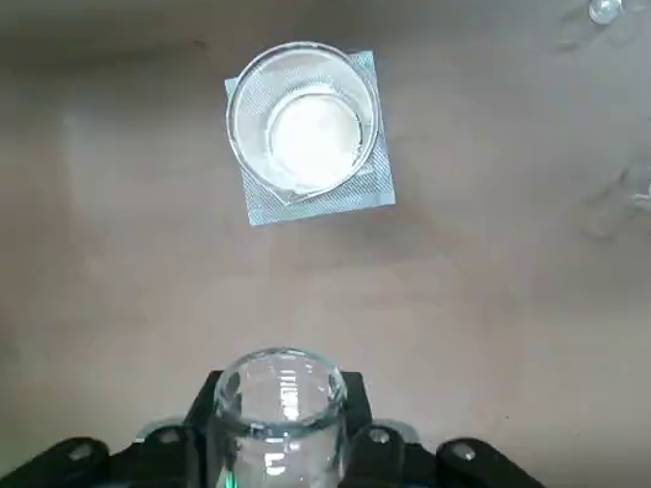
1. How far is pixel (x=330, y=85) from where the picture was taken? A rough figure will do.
39 centimeters
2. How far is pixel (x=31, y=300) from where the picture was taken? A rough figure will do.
57 centimeters
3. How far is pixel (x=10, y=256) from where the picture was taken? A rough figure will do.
57 centimeters
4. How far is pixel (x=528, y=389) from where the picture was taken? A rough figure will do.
55 centimeters
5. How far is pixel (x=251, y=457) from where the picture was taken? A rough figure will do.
13 centimeters
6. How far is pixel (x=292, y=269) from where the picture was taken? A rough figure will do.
55 centimeters
